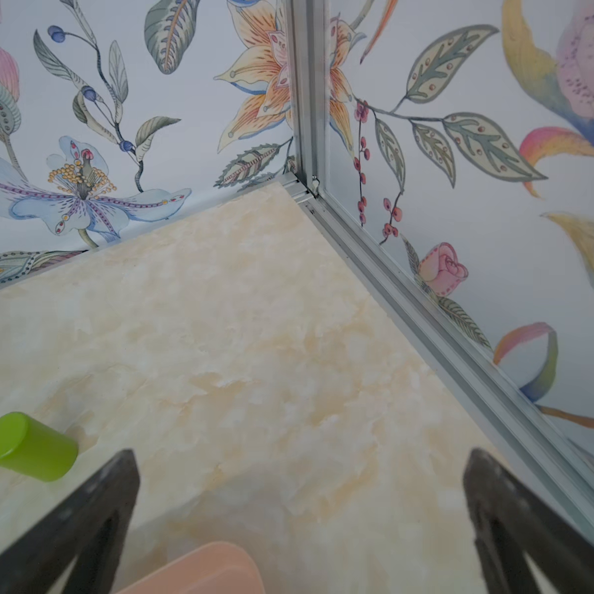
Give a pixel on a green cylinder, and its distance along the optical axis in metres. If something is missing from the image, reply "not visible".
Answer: <28, 446>, 0.219 metres
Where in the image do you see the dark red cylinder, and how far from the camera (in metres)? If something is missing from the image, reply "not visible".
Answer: not visible
